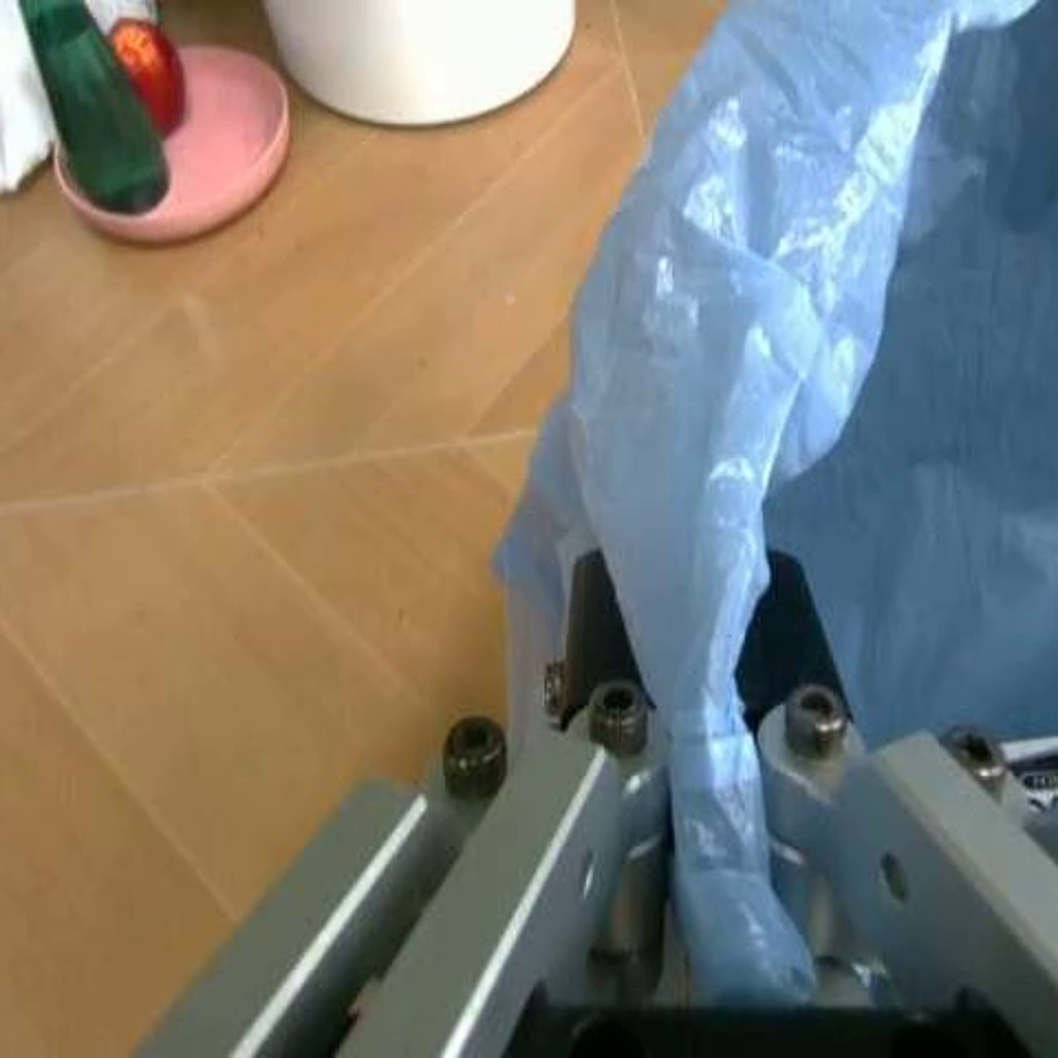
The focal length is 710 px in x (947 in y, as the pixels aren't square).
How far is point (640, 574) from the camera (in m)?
0.09
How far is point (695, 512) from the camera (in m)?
0.09
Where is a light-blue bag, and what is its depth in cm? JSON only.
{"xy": [1054, 208], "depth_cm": 17.0}
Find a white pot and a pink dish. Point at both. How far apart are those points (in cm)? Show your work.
White pot: at (384, 60), depth ≈ 68.2 cm
Pink dish: at (228, 153), depth ≈ 68.0 cm
Gap across the image ≈ 16.5 cm
Depth gap = 68.2 - 68.0 = 0.2 cm
Straight-line distance = √(gap across the image² + depth gap²) = √(16.5² + 0.2²) = 16.5 cm
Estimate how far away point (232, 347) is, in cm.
59.6
